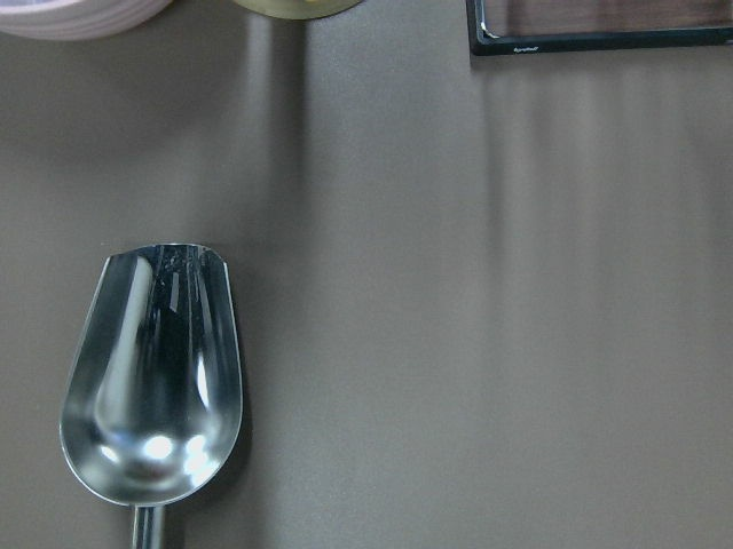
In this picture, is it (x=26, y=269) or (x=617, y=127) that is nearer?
(x=26, y=269)

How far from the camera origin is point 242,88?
0.337 m

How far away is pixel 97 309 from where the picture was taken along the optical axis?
0.300 m

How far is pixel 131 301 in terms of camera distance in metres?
0.303

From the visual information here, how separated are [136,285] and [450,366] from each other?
0.196 meters

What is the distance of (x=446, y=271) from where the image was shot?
1.113 ft

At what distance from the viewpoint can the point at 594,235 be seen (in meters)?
0.345

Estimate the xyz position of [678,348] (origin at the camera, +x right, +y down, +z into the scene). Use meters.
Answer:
(0.203, 0.049, 0.345)

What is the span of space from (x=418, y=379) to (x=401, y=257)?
0.078 meters

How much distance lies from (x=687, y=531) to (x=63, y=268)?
430 mm

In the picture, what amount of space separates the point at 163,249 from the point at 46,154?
9.8 centimetres

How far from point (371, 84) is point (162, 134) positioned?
13.6cm

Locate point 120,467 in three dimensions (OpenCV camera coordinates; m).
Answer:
(-0.133, 0.105, 0.285)

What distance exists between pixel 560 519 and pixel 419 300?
16.6cm

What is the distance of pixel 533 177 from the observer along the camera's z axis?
0.344 metres

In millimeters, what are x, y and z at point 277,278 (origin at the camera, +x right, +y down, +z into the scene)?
(-57, 4, 333)

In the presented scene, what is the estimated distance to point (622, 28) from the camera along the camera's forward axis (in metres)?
0.349

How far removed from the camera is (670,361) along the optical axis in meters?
0.344

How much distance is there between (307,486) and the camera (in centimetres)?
32.9

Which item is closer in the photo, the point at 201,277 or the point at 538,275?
the point at 201,277

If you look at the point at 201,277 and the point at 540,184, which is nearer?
the point at 201,277
